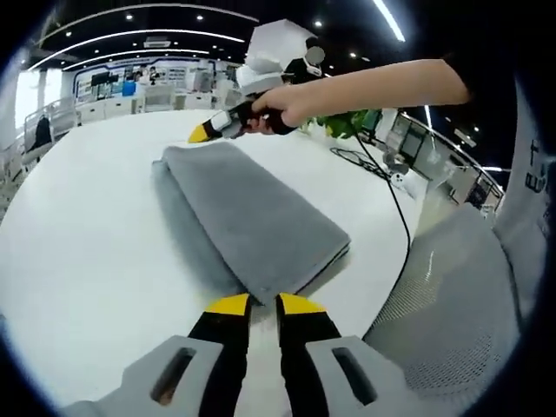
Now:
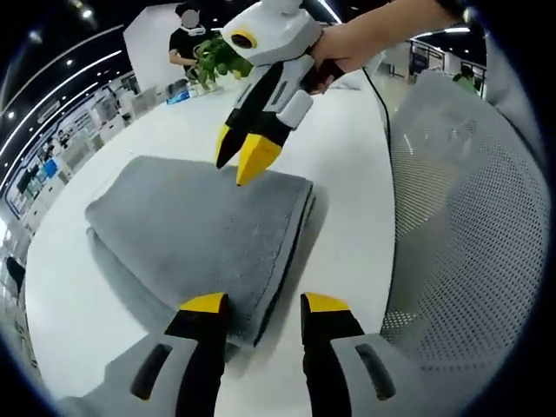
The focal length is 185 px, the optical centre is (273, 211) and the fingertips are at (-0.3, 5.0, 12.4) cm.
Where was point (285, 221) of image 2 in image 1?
[322, 254]
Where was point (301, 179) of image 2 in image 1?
[345, 234]
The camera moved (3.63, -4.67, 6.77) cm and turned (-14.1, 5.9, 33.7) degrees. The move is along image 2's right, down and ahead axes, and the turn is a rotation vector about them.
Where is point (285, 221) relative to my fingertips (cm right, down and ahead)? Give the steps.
Same point in image 1: (322, 254)
Lens distortion: small
With the camera's turn undone = (322, 254) rotated by (14.1, -5.9, -33.7) degrees = (305, 182)
Shift in y = 182 - 221 = -39 px
Pixels from centre = 182 - 211 = -29 px
Depth = (focal length × move down - pixels from centre × move ahead) / shift = (185 × (-4.67) - (-29) × 6.77) / (-39) = (-863.95 - (-196.33)) / (-39) = -667.62 / (-39) = 17.1 cm
Right of the camera = (x - centre x) × depth / focal length = (285 - 273) × 17.1 / 185 = 1.1 cm
Down from the camera = (y - centre y) × depth / focal length = (221 - 211) × 17.1 / 185 = 0.9 cm
From the fingertips = (right, down, depth) - fingertips = (1.1, 0.9, 17.1) - (-0.3, 5.0, 12.4) = (1.4, -4.1, 4.7) cm
Between the fingers? no
